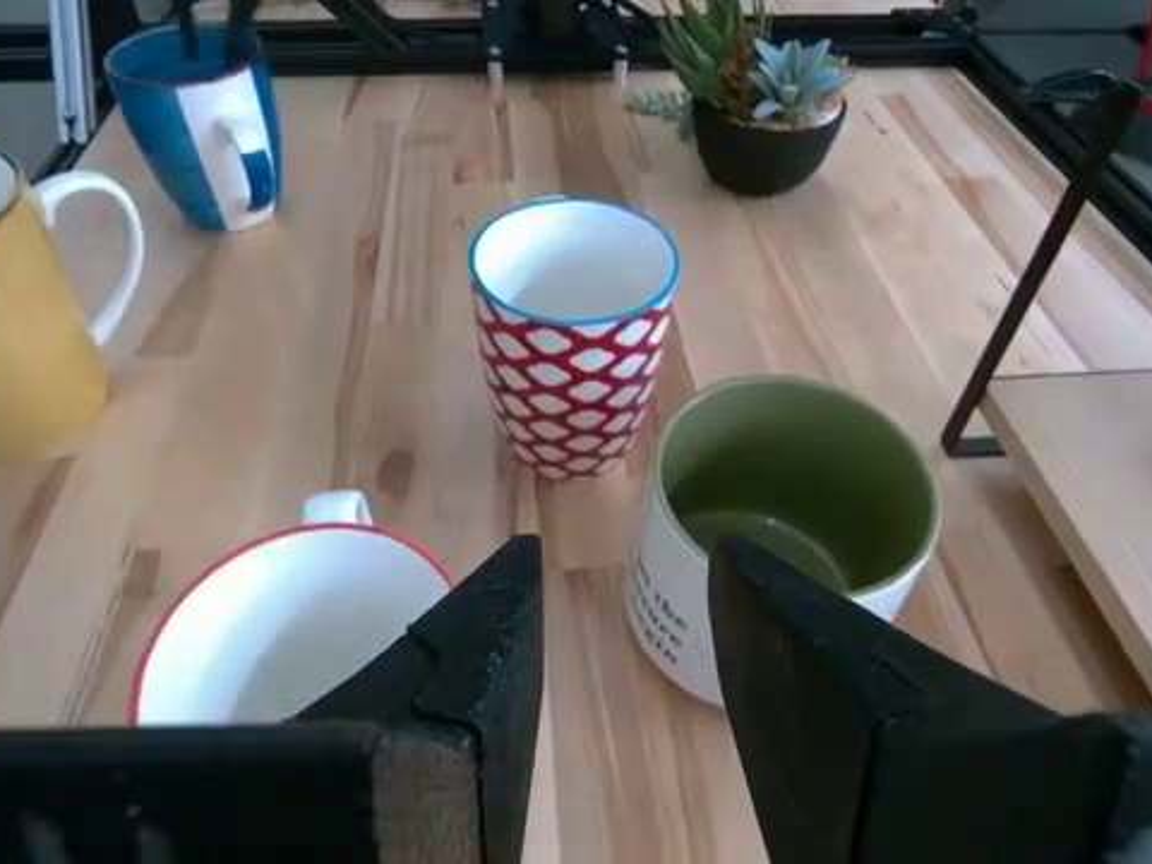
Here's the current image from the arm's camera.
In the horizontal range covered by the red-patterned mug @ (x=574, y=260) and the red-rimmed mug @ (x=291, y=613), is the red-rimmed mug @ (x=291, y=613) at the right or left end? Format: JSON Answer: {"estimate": "left"}
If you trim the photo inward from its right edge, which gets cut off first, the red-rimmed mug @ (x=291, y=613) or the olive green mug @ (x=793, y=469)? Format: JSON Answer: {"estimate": "the olive green mug"}
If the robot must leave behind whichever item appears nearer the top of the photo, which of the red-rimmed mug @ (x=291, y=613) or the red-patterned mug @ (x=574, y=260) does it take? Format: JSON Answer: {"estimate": "the red-rimmed mug"}
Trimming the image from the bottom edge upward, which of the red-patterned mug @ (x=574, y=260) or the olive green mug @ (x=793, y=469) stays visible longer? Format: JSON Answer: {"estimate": "the red-patterned mug"}
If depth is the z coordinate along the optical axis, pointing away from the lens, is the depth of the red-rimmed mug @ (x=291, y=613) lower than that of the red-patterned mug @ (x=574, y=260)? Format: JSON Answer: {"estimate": "yes"}
